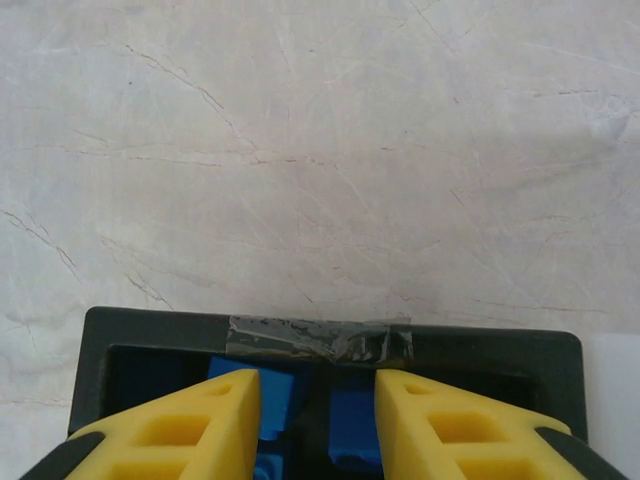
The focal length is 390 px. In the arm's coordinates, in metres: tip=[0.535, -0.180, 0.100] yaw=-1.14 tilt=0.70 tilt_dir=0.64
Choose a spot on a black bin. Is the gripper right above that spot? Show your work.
Black bin: at (150, 329)
Spot straight below the gripper: (321, 386)
Error right in the picture ≈ -0.047 m
Error up in the picture ≈ 0.015 m
Picture right, in the arm's axes = (cos(yaw), sin(yaw)) = (cos(-1.14), sin(-1.14)) = (0.418, -0.909)
Picture up, in the arm's axes = (-sin(yaw), cos(yaw)) = (0.909, 0.418)
Move = error right * picture right + error up * picture up = -0.047 * (0.418, -0.909) + 0.015 * (0.909, 0.418) = (-0.006, 0.049) m
Target = tip + move = (0.535, -0.180) + (-0.006, 0.049) = (0.529, -0.131) m
Length of the move = sqrt((-0.006)^2 + 0.049^2) = 0.049 m
Lined up (within 0.02 m)? 0.049 >= 0.02, so no
